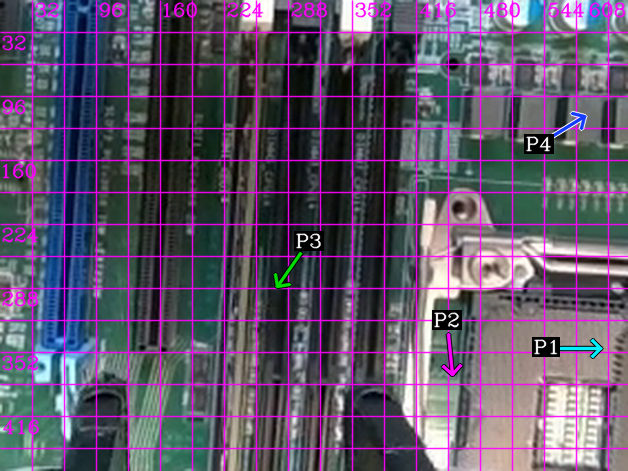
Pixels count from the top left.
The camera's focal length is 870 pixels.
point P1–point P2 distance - 33 millimetres
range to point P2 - 207 millimetres
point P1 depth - 209 millimetres
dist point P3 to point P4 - 77 millimetres
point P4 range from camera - 200 millimetres
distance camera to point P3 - 199 millimetres
